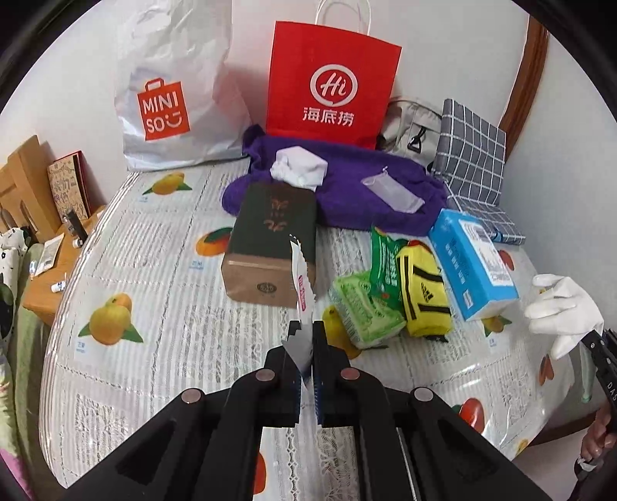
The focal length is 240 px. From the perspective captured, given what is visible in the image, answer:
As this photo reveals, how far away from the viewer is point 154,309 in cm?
20.9

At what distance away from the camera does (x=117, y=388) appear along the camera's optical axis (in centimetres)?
14.9

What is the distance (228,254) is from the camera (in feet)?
0.625

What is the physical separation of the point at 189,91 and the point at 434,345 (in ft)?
1.506

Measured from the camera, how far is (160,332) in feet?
0.646

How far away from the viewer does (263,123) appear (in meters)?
0.422

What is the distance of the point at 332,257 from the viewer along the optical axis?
28.8 centimetres

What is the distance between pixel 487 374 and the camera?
21.1 cm

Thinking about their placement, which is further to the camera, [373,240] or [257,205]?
[373,240]

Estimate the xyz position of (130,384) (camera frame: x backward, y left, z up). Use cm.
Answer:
(-15.6, 16.3, -10.9)

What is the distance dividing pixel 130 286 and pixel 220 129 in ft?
0.906

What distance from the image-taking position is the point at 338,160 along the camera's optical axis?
17.00 inches

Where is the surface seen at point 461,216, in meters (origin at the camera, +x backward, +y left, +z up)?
(-0.298, -0.239, 0.079)

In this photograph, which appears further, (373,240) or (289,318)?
(373,240)

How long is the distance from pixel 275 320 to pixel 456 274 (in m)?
0.245

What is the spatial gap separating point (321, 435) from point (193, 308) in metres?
0.171

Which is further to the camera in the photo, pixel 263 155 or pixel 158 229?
pixel 263 155
